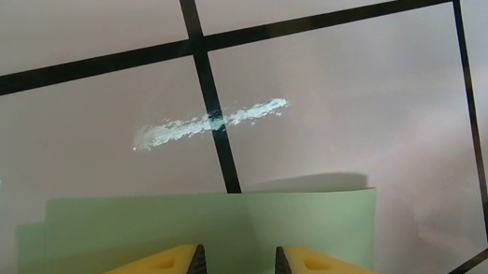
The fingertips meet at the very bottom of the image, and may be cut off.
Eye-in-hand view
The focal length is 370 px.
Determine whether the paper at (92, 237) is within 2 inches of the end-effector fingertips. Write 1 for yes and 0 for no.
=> 1
